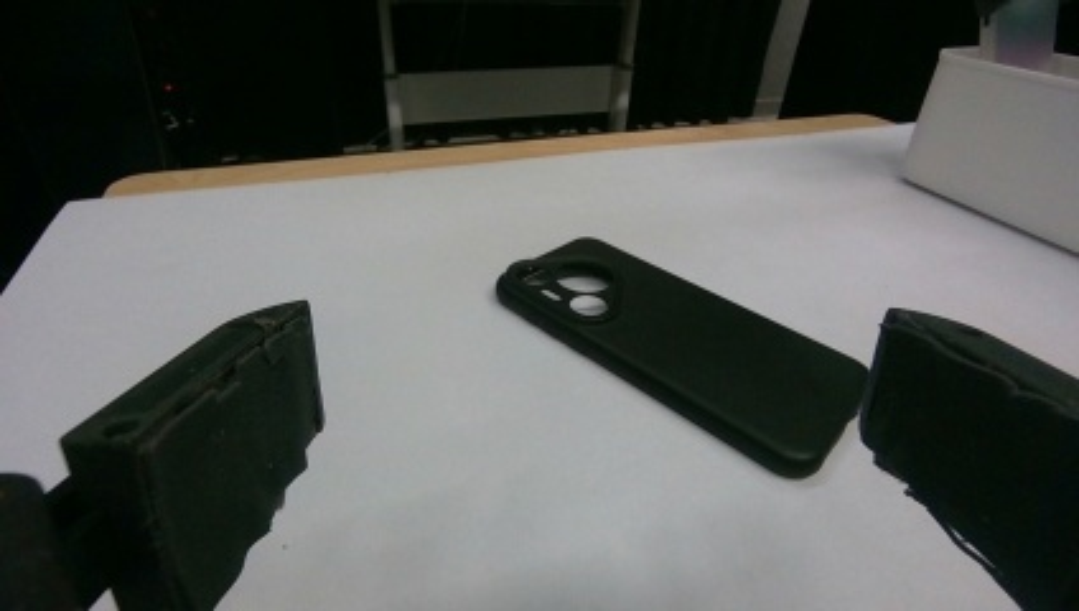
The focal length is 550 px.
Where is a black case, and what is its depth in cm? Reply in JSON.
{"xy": [688, 350], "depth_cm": 23.7}
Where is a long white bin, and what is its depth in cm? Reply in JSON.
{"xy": [1003, 141], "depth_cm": 36.6}
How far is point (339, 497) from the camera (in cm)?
18.1
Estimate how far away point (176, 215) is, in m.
0.337
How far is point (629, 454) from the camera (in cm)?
20.1
